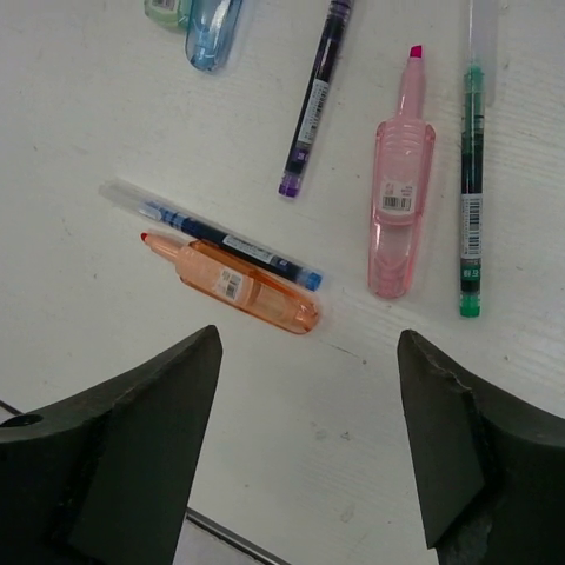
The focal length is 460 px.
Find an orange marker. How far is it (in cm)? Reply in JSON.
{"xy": [205, 267], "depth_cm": 25.7}
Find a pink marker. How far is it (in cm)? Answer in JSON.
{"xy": [404, 150], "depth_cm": 20.9}
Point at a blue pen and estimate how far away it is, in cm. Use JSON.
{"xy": [130, 197], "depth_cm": 27.7}
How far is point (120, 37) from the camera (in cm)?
25.7
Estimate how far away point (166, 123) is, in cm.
25.9
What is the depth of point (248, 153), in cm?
24.7
